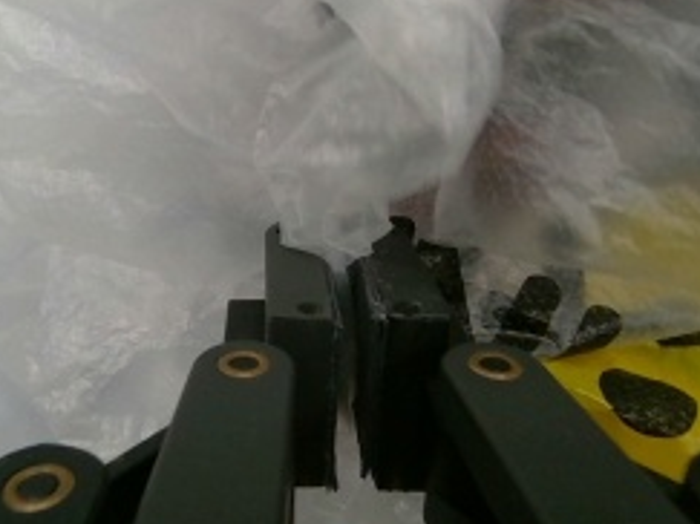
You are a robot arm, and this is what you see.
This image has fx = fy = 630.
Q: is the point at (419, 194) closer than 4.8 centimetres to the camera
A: No
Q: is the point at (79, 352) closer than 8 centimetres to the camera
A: No
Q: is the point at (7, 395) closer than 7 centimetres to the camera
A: No
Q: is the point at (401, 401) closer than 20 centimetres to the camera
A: Yes
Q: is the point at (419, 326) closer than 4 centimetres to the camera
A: No
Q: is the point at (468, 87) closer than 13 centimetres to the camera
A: Yes
